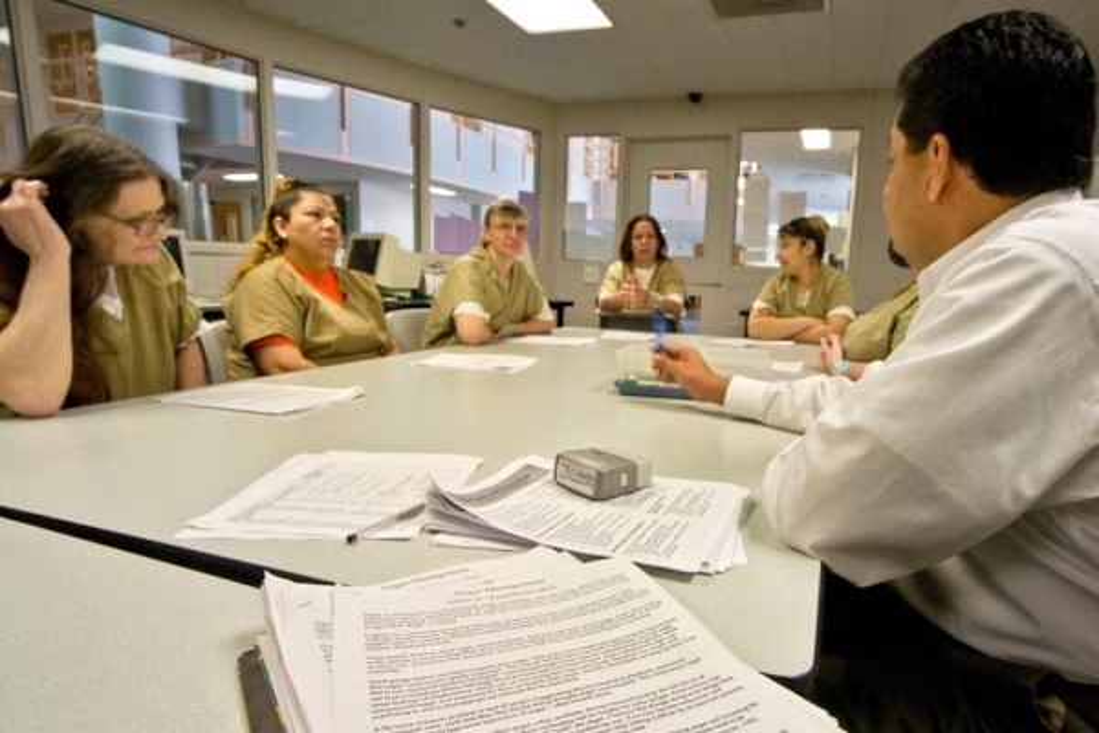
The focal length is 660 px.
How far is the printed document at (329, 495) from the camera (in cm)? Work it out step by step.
Endpoints: (176, 535), (482, 460)
Real size: about 38.5 cm
Size in the image = sqrt((482 - 176)^2 + (535 - 460)^2) = 315 px
Depth = focal length * real size / size in the image = 660 * 38.5 / 315 = 80.7 cm
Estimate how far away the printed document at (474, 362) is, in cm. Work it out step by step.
Endpoints: (415, 360), (534, 365)
Real size: about 35.1 cm
Size in the image = sqrt((534 - 415)^2 + (365 - 360)^2) = 119 px
Depth = focal length * real size / size in the image = 660 * 35.1 / 119 = 194.7 cm
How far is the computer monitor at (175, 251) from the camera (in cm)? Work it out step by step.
Endpoints: (179, 229), (182, 275)
Real size: about 22.6 cm
Size in the image = sqrt((182 - 179)^2 + (275 - 229)^2) = 46 px
Depth = focal length * real size / size in the image = 660 * 22.6 / 46 = 324.3 cm
